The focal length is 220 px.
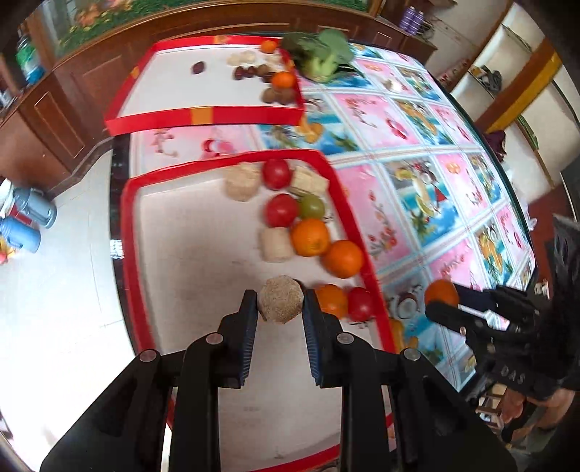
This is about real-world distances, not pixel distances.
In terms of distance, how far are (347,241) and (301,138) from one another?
0.499 ft

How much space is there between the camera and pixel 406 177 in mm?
273

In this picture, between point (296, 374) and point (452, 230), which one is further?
point (452, 230)

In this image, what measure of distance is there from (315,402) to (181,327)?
0.459 ft

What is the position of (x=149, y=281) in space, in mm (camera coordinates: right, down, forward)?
(-117, 39, 175)

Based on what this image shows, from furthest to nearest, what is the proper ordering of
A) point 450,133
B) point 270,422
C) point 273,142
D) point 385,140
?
point 450,133 → point 385,140 → point 273,142 → point 270,422

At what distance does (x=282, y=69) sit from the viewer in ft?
1.007

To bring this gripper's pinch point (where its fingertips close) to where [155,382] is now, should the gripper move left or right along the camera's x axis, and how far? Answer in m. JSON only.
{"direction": "left", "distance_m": 0.040}

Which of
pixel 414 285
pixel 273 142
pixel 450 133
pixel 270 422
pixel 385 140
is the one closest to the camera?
pixel 270 422

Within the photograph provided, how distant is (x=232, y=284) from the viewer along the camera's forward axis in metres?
0.189

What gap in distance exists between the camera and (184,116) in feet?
0.728

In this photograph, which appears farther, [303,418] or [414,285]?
[414,285]

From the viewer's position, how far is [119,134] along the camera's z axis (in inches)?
8.50

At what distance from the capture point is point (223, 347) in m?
0.074

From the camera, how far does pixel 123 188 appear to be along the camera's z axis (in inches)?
7.89

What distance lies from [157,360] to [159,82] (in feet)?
1.263

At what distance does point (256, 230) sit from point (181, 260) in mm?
75

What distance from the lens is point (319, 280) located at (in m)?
0.205

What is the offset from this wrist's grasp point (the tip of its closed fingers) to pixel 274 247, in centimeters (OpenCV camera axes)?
(-0.4, -2.7, 5.4)

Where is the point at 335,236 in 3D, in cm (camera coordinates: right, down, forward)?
(5.8, -0.2, 22.2)

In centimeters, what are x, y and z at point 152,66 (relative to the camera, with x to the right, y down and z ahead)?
(-23.4, -31.8, 27.2)

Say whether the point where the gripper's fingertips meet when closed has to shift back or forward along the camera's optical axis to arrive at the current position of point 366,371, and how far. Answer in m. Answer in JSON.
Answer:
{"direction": "back", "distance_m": 0.072}

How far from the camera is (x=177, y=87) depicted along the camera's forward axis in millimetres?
259

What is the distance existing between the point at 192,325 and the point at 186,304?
0.019m

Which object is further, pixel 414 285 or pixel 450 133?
pixel 450 133

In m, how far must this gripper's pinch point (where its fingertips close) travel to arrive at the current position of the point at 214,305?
0.078

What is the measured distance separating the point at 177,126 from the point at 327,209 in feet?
0.699
